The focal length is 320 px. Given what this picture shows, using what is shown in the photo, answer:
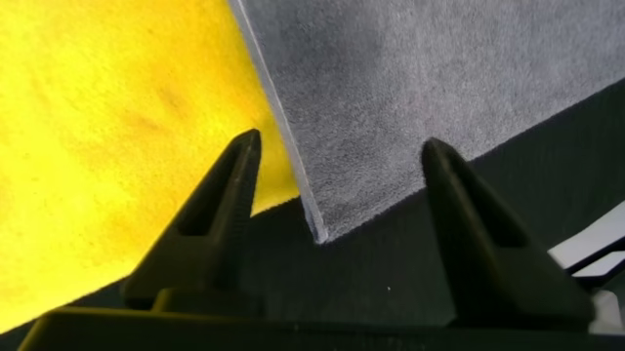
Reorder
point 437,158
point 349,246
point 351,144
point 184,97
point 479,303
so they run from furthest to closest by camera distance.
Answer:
point 349,246 > point 351,144 > point 184,97 > point 437,158 > point 479,303

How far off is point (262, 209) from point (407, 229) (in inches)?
4.21

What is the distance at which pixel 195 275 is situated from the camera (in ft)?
0.235

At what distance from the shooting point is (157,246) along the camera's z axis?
0.079m

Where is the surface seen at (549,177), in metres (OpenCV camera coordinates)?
(0.205, 0.003, 0.264)

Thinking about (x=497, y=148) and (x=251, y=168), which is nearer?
(x=251, y=168)

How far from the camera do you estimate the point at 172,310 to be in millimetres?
63

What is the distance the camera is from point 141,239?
0.143 meters

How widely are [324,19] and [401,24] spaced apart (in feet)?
0.142

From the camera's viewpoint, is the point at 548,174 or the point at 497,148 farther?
the point at 548,174

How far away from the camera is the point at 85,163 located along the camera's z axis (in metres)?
0.127

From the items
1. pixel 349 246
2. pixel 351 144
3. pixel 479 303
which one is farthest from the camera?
pixel 349 246

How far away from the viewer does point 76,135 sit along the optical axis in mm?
123

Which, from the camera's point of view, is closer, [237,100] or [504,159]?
[237,100]

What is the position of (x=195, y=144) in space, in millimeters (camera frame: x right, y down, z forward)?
(-50, -13, 142)

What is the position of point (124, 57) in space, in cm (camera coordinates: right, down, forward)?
(-7.1, -4.6, 12.3)

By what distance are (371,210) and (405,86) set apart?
71mm

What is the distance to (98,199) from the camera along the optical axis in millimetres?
132

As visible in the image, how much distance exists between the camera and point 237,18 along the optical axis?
0.130 metres

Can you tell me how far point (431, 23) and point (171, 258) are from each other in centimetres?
16.7

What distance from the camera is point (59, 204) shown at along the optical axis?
0.415 ft

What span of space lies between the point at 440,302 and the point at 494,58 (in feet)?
0.604

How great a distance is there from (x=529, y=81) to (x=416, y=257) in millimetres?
142
